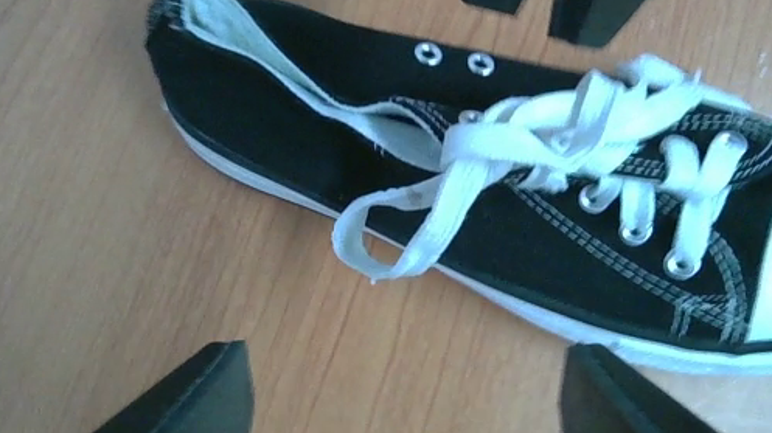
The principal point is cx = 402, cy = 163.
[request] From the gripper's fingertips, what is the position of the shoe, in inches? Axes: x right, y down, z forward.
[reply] (3.1, -0.6, 3.7)
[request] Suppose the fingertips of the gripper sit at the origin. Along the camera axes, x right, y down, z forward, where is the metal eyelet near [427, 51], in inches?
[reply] (0.3, -2.8, 4.1)
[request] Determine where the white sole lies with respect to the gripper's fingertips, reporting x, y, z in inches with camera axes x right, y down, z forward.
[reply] (3.0, 1.0, 3.7)
